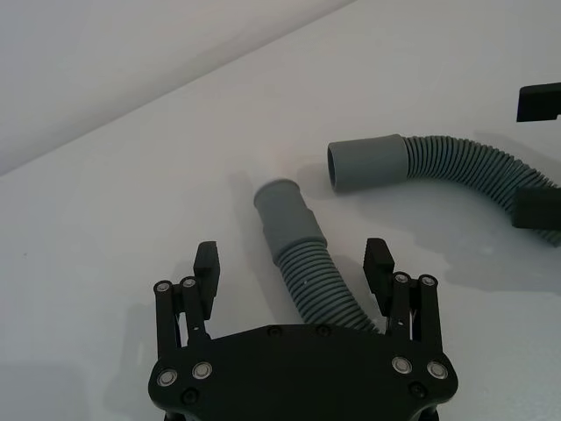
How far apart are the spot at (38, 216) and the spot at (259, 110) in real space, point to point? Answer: The distance from the spot at (38, 216) to the spot at (259, 110) is 15.4 cm.
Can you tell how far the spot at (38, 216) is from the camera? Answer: The picture puts the spot at (38, 216) at a depth of 20.2 cm.
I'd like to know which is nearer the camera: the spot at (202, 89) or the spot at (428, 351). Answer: Between the spot at (202, 89) and the spot at (428, 351), the one more in the foreground is the spot at (428, 351).
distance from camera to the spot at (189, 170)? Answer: The scene depth at the spot at (189, 170) is 21.8 cm.
